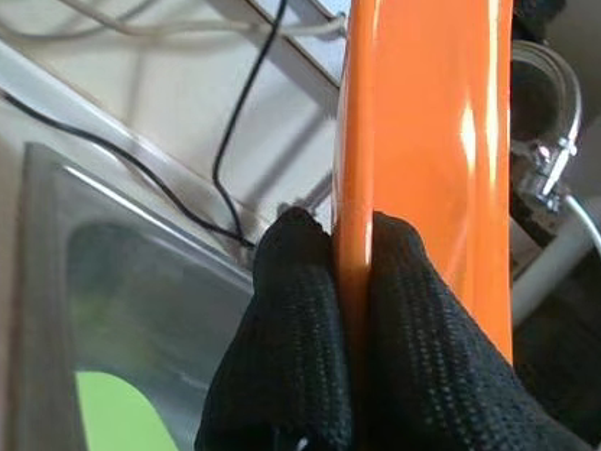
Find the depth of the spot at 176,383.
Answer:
about 586 millimetres
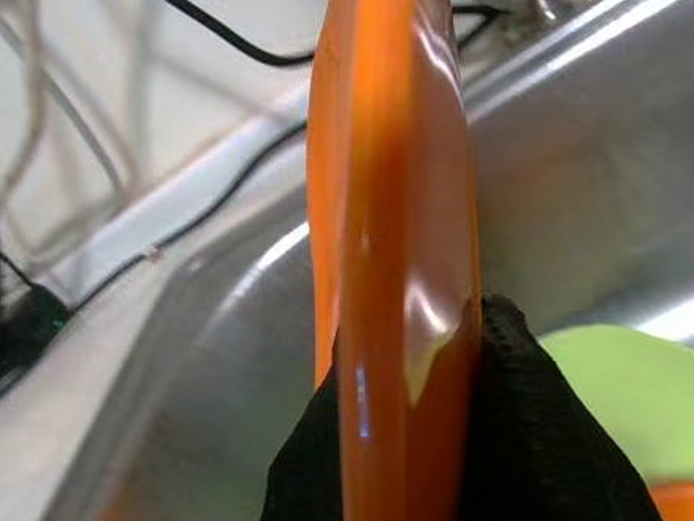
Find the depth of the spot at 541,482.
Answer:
about 61 millimetres
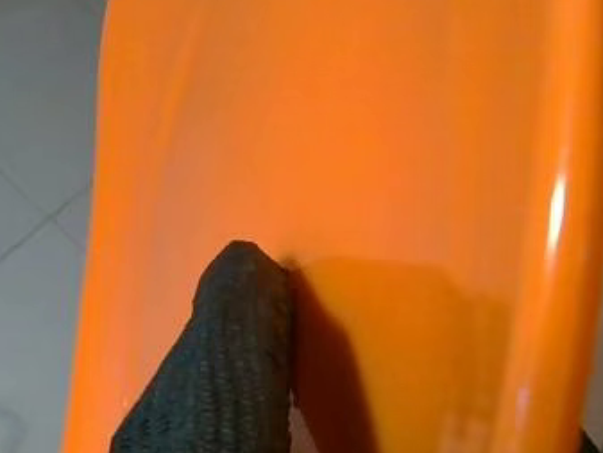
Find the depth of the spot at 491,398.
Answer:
about 61 millimetres
